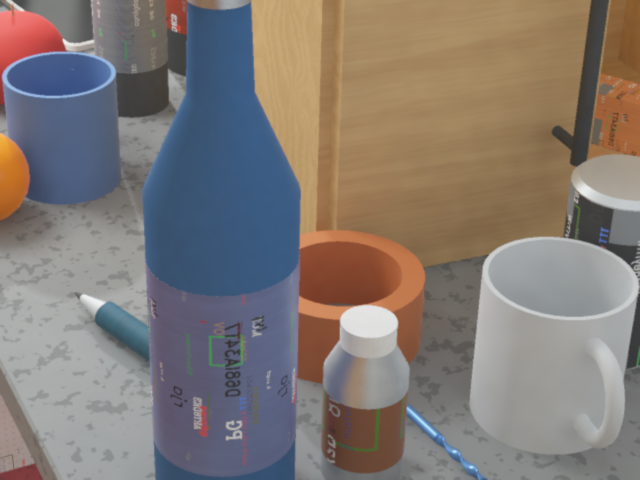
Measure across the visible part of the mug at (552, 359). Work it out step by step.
Real span: about 12.6 cm
Opposite edges: (543, 453), (564, 238)
Span in the image = sqrt((564 - 543)^2 + (453 - 238)^2) = 216 px
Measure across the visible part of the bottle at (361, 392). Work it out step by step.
Real span: about 4.5 cm
Opposite edges: (323, 391), (407, 395)
Span in the image = sqrt((407 - 323)^2 + (395 - 391)^2) = 84 px
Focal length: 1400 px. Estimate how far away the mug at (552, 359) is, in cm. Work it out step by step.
Depth = focal length * real span / span in the image = 1400 * 12.6 / 216 = 81.7 cm
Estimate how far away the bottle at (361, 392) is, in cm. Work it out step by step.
Depth = focal length * real span / span in the image = 1400 * 4.5 / 84 = 75.0 cm
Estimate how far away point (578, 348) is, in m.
0.762
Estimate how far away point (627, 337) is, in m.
0.783
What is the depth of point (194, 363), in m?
0.681
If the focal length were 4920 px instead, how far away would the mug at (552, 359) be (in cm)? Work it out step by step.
Depth = focal length * real span / span in the image = 4920 * 12.6 / 216 = 287.0 cm
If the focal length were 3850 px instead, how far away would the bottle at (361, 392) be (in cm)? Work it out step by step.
Depth = focal length * real span / span in the image = 3850 * 4.5 / 84 = 206.2 cm
